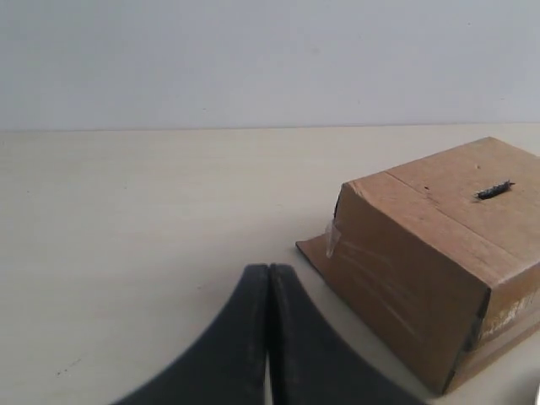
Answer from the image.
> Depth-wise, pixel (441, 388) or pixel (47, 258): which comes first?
Pixel (441, 388)
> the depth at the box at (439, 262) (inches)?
Around 10.5 in
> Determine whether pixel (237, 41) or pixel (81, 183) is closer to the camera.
Pixel (81, 183)
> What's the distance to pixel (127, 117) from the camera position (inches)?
Around 25.9 in
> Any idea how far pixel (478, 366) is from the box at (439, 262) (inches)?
Around 3.6 in
